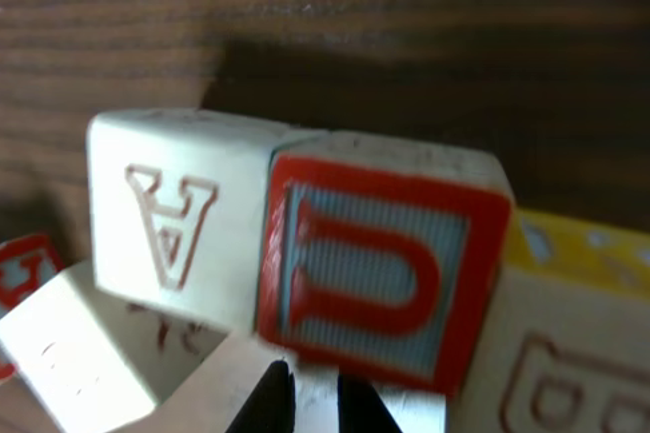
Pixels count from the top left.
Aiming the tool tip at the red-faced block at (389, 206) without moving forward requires 1 centimeter to the right and 5 centimeters up.
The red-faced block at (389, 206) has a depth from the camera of 5 centimeters.
